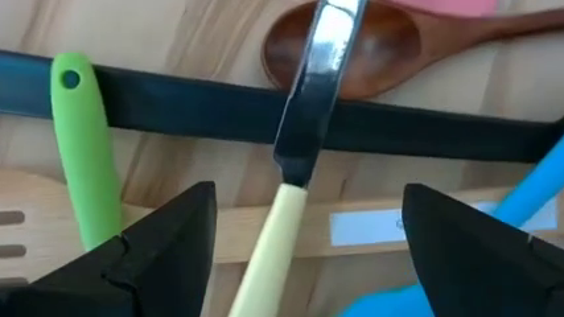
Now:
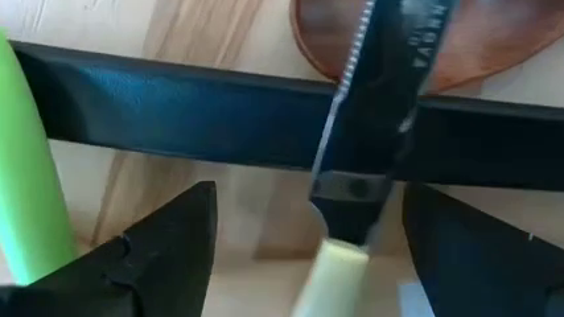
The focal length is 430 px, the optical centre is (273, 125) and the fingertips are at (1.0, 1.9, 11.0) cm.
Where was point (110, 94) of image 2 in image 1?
[152, 96]
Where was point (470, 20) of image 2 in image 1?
[359, 61]
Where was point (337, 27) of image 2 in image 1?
[289, 60]
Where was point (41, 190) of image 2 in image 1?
[101, 161]
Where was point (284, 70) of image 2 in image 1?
[255, 87]
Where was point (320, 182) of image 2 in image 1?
[280, 145]
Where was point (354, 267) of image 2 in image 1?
[299, 203]
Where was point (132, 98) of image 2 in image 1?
[166, 99]
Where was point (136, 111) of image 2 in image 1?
[168, 108]
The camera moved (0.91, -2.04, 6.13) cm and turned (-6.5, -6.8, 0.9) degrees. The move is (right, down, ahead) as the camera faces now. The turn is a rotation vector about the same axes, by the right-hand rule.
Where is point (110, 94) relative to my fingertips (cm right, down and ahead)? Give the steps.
Same point in image 1: (152, 96)
Lens distortion: small
Corrected for the turn = (152, 96) rotated by (6.5, 6.8, -0.9) degrees = (204, 49)
Disparity in x = 204 − 110 = 94 px
Pixels from centre = 204 − 273 = -69 px
Depth = (focal length × move right − pixels from centre × move ahead) / disparity = (430 × 0.91 − (-69) × 6.13) / 94 = (391.3 − (-422.97)) / 94 = 814.27 / 94 = 8.7 cm
Right of the camera = (x − centre x) × depth / focal length = (110 − 273) × 8.7 / 430 = -3.3 cm
Down from the camera = (y − centre y) × depth / focal length = (94 − 125) × 8.7 / 430 = -0.6 cm
Offset = (right, down, depth) − fingertips = (-3.3, -0.6, 8.7) − (1.0, 1.9, 11.0) = (-4.3, -2.5, -2.3) cm
Between the fingers? no
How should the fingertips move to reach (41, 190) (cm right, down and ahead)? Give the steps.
Same point in image 1: (101, 161)
Lens distortion: small
Corrected for the turn = (101, 161) rotated by (6.5, 6.8, -0.9) degrees = (158, 114)
Disparity in x = 158 − 41 = 117 px
Pixels from centre = 158 − 273 = -115 px
Depth = (focal length × move right − pixels from centre × move ahead) / disparity = (430 × 0.91 − (-115) × 6.13) / 117 = (391.3 − (-704.95)) / 117 = 1096.25 / 117 = 9.4 cm
Right of the camera = (x − centre x) × depth / focal length = (41 − 273) × 9.4 / 430 = -5.1 cm
Down from the camera = (y − centre y) × depth / focal length = (190 − 125) × 9.4 / 430 = 1.4 cm
Offset = (right, down, depth) − fingertips = (-5.1, 1.4, 9.4) − (1.0, 1.9, 11.0) = (-6.1, -0.5, -1.6) cm
Between the fingers? no
